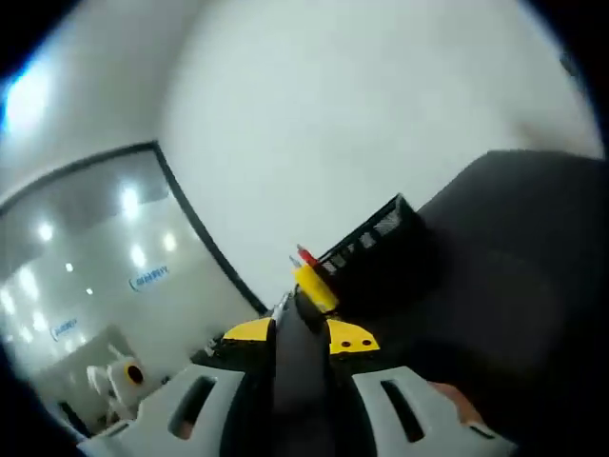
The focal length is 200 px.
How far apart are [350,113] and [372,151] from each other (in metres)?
0.14

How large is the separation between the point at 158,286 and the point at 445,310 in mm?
1141

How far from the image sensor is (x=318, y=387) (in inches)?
6.89

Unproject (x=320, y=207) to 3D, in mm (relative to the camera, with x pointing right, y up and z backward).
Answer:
(63, 75, -702)

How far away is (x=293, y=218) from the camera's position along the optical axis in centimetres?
77.7

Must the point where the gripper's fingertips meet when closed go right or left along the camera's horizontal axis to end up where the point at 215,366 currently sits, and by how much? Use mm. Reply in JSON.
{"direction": "left", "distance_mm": 44}

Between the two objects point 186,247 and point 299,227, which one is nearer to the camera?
point 299,227

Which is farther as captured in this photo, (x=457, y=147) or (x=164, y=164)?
(x=164, y=164)

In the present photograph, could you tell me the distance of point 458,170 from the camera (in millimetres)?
426

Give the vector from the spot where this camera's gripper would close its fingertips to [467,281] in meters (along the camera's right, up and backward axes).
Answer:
(0.147, 0.005, -0.013)

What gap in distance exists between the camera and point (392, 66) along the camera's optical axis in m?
0.40

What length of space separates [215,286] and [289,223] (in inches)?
24.51

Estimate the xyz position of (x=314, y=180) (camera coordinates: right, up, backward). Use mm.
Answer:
(42, 164, -678)

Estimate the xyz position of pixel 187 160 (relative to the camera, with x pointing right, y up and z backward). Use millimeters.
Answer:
(-697, 415, -1042)

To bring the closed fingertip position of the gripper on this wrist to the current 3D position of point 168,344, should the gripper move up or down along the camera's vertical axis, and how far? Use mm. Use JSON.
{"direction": "down", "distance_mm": 515}

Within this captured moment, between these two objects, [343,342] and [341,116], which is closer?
[343,342]

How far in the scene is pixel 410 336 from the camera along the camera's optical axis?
5.85 inches

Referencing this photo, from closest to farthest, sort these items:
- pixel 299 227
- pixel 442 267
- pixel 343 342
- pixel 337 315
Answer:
pixel 343 342
pixel 442 267
pixel 337 315
pixel 299 227

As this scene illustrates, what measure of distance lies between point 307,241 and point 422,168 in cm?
48.8

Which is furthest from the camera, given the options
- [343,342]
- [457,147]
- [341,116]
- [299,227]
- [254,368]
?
[299,227]

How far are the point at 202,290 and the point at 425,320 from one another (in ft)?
3.60

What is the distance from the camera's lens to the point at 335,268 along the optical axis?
1.082 ft

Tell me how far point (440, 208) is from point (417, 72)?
397 mm

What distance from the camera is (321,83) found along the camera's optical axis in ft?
1.75

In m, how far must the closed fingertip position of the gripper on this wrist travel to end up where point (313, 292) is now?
0.17

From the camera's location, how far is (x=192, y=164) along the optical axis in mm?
1022

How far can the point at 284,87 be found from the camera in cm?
59.9
